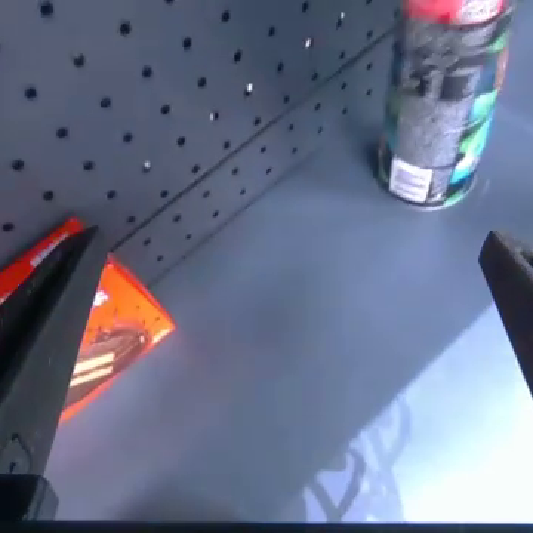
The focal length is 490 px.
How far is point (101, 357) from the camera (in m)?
0.29
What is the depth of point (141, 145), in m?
0.26
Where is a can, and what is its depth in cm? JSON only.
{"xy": [450, 46], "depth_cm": 20.9}
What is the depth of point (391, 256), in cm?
31.7
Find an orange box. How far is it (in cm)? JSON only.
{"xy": [128, 323], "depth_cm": 28.0}
